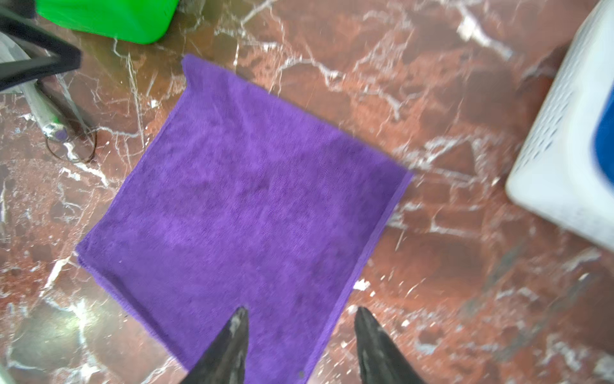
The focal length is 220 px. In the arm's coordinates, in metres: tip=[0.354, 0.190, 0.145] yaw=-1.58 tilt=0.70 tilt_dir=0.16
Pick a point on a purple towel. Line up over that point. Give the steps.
Purple towel: at (250, 210)
Spot straight below the gripper: (315, 274)
Error right in the image ≈ -0.072 m
Error up in the image ≈ 0.065 m
Image right, in the arm's axes = (cos(yaw), sin(yaw)) = (cos(-1.58), sin(-1.58)) = (-0.009, -1.000)
Image up, in the arm's axes = (-sin(yaw), cos(yaw)) = (1.000, -0.009)
Move = error right × image right + error up × image up = -0.072 × (-0.009, -1.000) + 0.065 × (1.000, -0.009) = (0.066, 0.071) m
Target = tip + move = (0.354, 0.190) + (0.066, 0.071) = (0.420, 0.261) m
Distance to move = √(0.066² + 0.071²) = 0.097 m
Lined up already (within 0.02 m)? 0.097 ≥ 0.02, so no
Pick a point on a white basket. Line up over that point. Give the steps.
White basket: at (544, 189)
Spot straight below the gripper: (315, 274)
Error right in the image ≈ 0.195 m
Error up in the image ≈ 0.070 m
Image right, in the arm's axes = (cos(yaw), sin(yaw)) = (cos(-1.58), sin(-1.58)) = (-0.009, -1.000)
Image up, in the arm's axes = (-sin(yaw), cos(yaw)) = (1.000, -0.009)
Move = error right × image right + error up × image up = 0.195 × (-0.009, -1.000) + 0.070 × (1.000, -0.009) = (0.068, -0.196) m
Target = tip + move = (0.354, 0.190) + (0.068, -0.196) = (0.422, -0.006) m
Distance to move = √(0.068² + (-0.196)²) = 0.207 m
Lined up already (within 0.02 m)? 0.207 ≥ 0.02, so no
